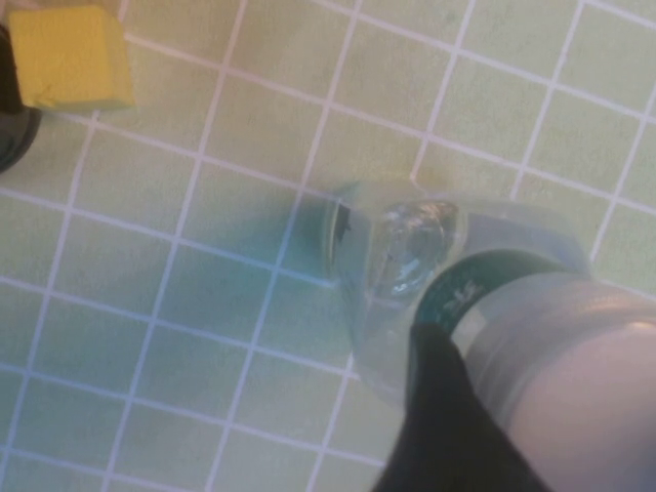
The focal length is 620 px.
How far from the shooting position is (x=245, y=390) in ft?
0.993

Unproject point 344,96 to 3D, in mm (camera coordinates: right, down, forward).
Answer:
(9, -75, 286)

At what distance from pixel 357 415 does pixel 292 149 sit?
133 millimetres

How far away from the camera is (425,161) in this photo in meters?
0.291

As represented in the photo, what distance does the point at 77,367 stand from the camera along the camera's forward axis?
295 millimetres

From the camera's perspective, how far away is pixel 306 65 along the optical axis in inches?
11.14

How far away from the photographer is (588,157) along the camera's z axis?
295 mm

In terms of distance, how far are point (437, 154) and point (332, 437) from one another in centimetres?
14.6

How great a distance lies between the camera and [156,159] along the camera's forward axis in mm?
285

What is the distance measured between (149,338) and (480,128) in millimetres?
184

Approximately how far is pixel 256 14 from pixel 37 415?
212mm

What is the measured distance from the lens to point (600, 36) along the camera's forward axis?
0.286m

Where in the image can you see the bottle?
(410, 255)

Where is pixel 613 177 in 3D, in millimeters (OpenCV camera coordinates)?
(136, -39, 297)

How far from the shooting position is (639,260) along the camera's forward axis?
30.5 cm
